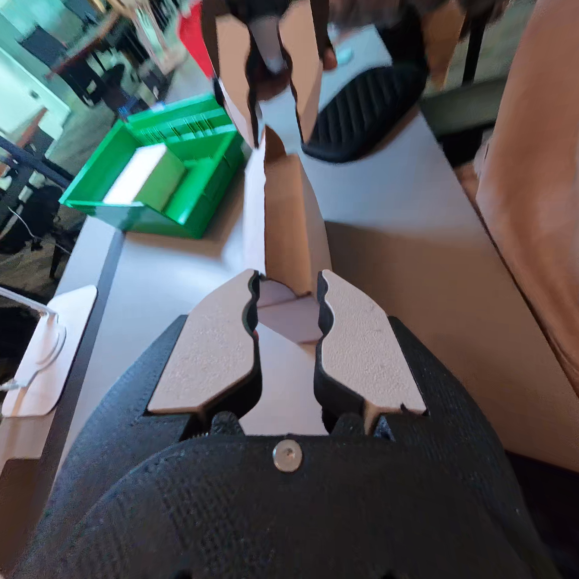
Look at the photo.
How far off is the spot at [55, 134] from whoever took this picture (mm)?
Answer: 4372 mm
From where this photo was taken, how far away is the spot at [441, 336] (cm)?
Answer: 21.1 cm
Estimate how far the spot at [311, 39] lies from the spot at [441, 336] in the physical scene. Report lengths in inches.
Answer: 10.2 in
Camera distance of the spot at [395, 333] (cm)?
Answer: 8.6 cm
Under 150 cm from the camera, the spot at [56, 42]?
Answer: No
